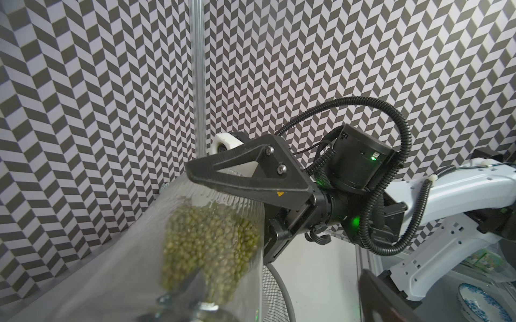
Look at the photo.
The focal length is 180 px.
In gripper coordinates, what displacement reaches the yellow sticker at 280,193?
0.2 inches to the right; 0.8 inches up; 1.6 inches forward
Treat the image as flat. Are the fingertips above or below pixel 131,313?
Above
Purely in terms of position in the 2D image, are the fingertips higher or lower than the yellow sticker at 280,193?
Lower
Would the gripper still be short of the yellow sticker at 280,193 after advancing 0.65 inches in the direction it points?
Yes
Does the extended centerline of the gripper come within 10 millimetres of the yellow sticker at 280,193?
No
